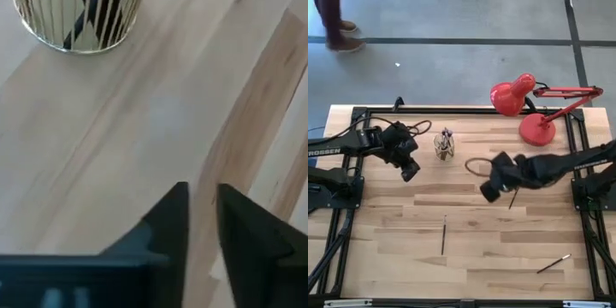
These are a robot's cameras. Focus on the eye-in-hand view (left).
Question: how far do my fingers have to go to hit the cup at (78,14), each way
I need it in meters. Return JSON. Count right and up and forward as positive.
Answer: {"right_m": -0.068, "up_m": 0.070, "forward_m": 0.084}

